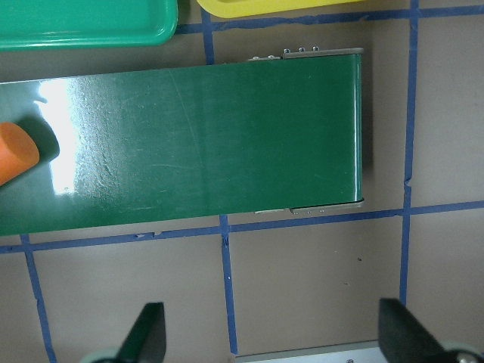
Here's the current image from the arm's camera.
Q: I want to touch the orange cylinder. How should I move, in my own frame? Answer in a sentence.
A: Head 218 mm to the left, 67 mm up and 169 mm forward.
